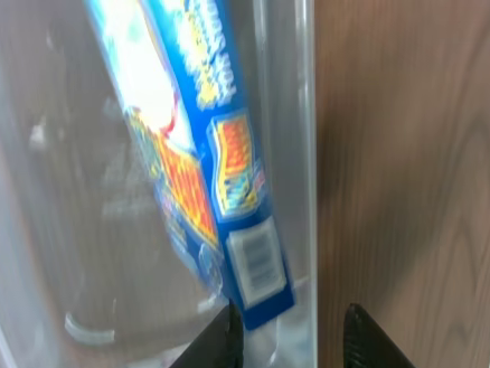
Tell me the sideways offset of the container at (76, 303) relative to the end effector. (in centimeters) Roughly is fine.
Left 13 centimeters.
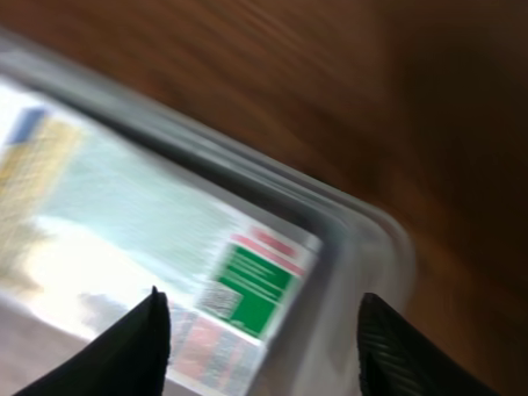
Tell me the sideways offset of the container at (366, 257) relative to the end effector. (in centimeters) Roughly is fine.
Right 6 centimeters.
